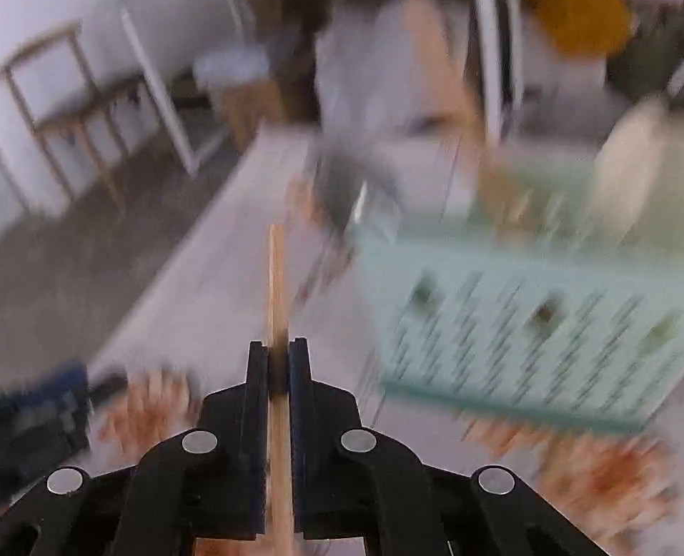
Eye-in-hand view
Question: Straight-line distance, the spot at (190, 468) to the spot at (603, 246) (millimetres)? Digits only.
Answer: 171

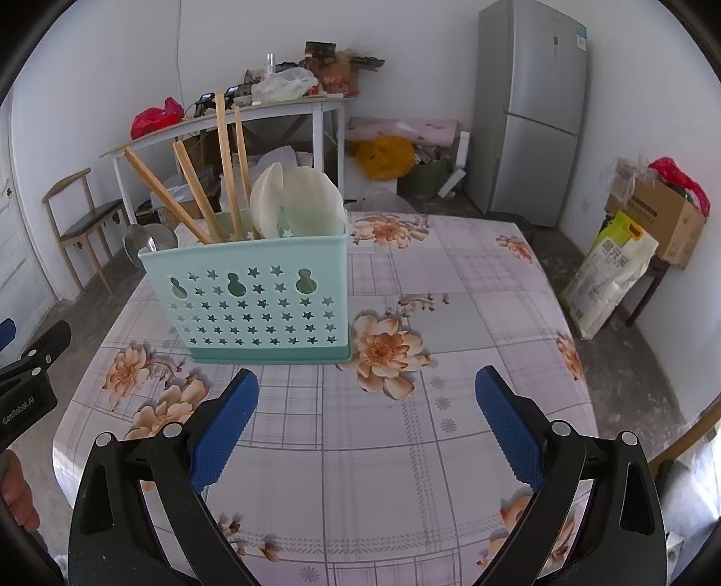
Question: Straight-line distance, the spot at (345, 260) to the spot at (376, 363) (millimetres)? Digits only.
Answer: 124

